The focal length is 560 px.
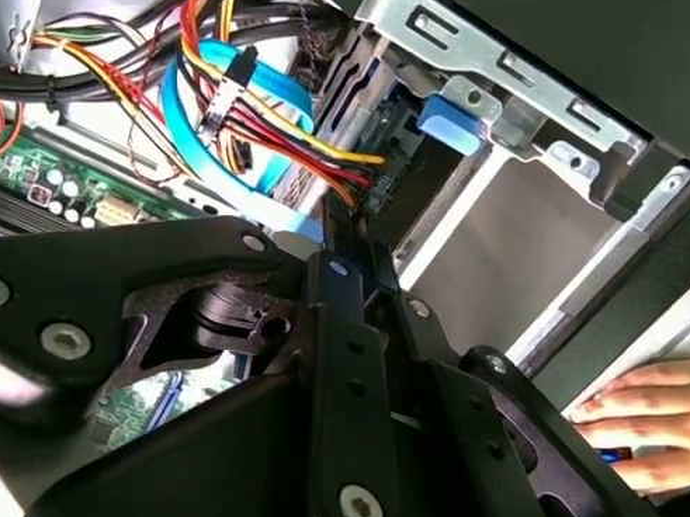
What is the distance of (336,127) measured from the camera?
0.19 meters

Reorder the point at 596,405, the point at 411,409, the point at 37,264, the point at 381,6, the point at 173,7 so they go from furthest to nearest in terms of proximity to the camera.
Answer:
the point at 596,405 > the point at 173,7 > the point at 381,6 > the point at 411,409 > the point at 37,264

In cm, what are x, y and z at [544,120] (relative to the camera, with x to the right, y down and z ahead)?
(5.7, -4.0, 16.4)

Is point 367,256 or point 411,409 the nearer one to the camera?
point 411,409

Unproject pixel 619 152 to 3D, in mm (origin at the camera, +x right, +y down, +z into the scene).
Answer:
(75, -29, 158)

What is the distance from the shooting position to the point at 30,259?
76 millimetres

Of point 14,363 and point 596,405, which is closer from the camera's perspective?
point 14,363

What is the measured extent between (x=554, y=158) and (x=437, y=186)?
0.110ft

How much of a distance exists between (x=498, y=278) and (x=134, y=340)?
0.19 m

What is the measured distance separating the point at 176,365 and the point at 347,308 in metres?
0.04

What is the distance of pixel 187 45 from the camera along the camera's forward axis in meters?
0.15

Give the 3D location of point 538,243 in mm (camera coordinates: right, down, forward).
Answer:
(78, -6, 230)

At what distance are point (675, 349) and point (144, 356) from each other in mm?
424

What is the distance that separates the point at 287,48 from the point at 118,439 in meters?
0.30

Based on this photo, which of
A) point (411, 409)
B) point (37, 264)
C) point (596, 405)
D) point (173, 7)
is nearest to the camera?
point (37, 264)

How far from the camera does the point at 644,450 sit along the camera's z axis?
41.4cm

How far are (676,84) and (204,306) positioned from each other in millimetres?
124

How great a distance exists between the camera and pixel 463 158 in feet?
0.55

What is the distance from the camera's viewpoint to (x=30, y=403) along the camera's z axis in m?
0.06

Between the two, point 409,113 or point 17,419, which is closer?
point 17,419

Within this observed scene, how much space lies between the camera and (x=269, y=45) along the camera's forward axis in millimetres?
288

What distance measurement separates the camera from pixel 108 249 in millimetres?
87

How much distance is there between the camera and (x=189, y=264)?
3.70 inches
